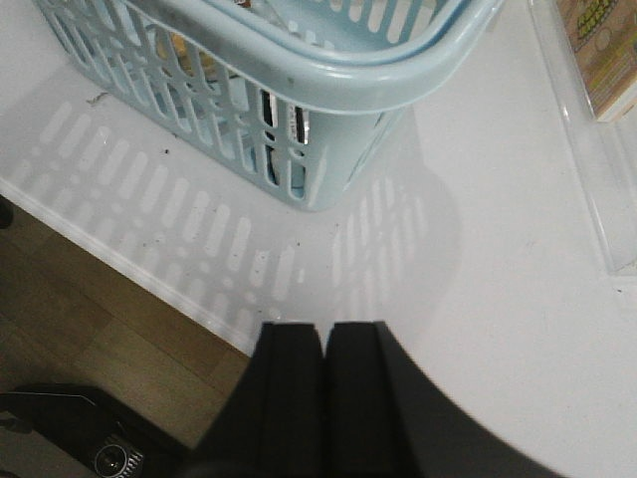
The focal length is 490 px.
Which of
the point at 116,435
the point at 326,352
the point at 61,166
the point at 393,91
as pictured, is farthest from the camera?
the point at 116,435

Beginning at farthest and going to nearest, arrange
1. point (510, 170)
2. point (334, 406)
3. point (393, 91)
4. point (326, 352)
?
point (510, 170) → point (393, 91) → point (326, 352) → point (334, 406)

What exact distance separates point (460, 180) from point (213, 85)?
209mm

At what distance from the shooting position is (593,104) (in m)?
0.43

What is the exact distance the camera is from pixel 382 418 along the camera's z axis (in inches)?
3.24

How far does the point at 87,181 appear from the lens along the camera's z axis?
36.6cm

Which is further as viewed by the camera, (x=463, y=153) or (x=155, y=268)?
(x=463, y=153)

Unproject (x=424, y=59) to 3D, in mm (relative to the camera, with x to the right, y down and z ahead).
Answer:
(43, -67, 196)

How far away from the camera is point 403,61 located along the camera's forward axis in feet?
0.64

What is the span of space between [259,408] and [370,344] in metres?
0.03

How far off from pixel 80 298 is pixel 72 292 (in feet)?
0.07

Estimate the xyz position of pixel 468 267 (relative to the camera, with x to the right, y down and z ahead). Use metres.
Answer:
(0.113, 0.030, 0.365)

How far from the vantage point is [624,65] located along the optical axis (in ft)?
1.28

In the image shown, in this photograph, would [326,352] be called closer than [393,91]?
Yes

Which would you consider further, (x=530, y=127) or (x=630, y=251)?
(x=530, y=127)

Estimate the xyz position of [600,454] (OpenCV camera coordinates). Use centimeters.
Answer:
(18.4, 14.6, 31.8)

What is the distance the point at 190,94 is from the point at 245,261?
12.0 centimetres

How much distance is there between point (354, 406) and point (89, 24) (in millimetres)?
310

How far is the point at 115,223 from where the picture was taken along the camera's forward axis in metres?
0.35

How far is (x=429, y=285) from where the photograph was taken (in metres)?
0.36

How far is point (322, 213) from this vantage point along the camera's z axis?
1.223 feet

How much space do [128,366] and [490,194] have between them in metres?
0.88

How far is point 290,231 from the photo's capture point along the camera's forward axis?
365mm
